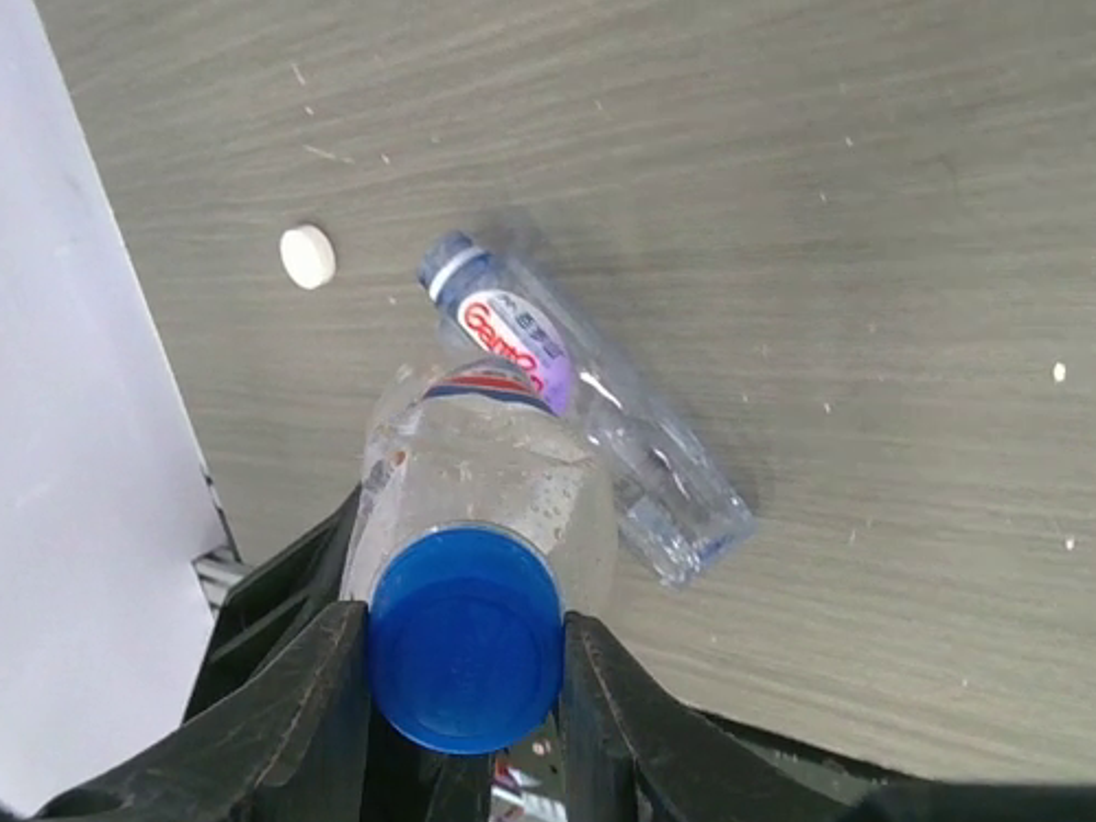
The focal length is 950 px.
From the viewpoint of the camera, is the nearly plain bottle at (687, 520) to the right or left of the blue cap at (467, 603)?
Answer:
Right.
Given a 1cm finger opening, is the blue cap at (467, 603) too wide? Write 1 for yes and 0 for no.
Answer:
1
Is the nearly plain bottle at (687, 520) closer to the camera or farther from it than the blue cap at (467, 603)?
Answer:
Farther.
